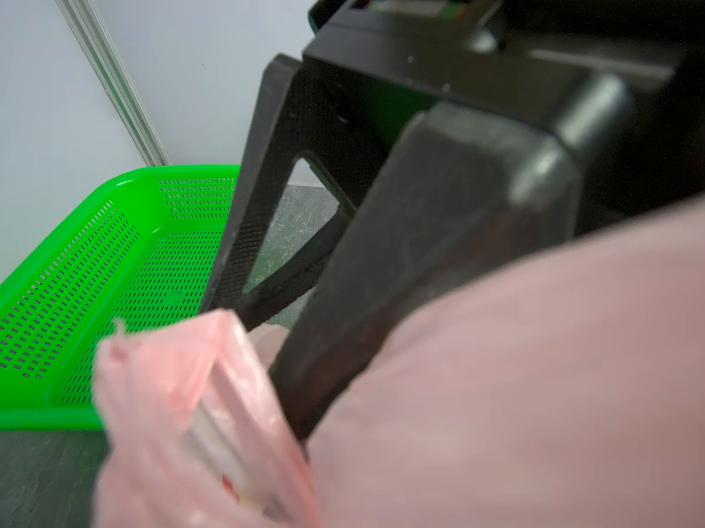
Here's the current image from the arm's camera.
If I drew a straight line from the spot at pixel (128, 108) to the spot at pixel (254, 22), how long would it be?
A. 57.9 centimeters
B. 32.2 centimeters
B.
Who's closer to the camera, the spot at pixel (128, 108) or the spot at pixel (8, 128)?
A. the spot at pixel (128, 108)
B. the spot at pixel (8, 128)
B.
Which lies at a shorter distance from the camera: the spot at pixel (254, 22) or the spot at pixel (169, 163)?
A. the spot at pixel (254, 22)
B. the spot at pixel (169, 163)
A.
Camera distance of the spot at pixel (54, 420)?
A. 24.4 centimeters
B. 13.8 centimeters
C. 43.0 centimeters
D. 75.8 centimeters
A.
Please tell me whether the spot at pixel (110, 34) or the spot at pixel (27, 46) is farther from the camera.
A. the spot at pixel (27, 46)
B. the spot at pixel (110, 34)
B.
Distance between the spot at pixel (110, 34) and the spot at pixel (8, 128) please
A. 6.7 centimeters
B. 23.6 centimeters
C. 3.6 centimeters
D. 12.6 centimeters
B.
